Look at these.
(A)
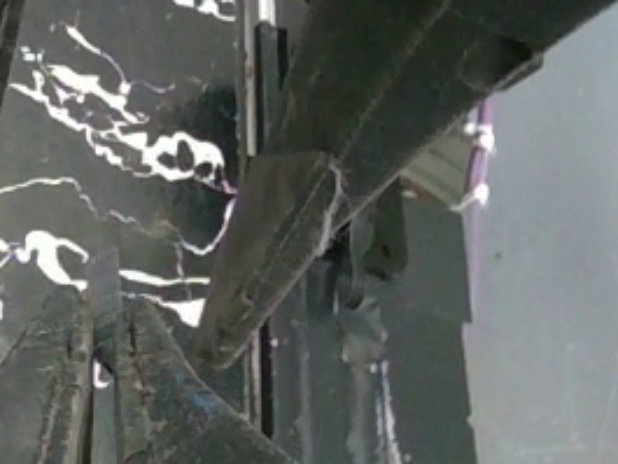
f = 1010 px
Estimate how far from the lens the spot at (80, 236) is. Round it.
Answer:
Roughly 43 cm.
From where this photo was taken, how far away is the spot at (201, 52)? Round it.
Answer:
51 cm from the camera.
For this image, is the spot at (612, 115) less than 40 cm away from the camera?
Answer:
no
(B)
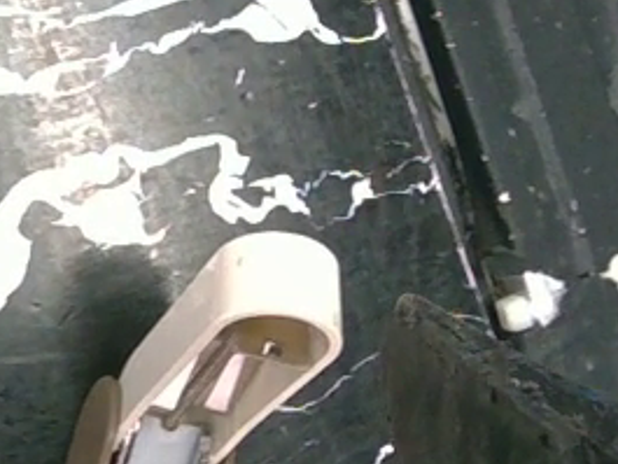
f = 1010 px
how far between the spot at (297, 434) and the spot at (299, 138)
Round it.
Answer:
7 cm or so.
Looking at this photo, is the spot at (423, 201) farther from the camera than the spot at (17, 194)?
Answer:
yes
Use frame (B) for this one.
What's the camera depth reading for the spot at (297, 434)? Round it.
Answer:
The depth is 24 cm.
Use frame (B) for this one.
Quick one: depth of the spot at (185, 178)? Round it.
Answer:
About 23 cm.
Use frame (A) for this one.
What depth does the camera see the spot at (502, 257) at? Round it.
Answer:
It's roughly 59 cm from the lens.
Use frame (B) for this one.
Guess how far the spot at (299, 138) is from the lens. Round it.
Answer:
Depth: 24 cm.
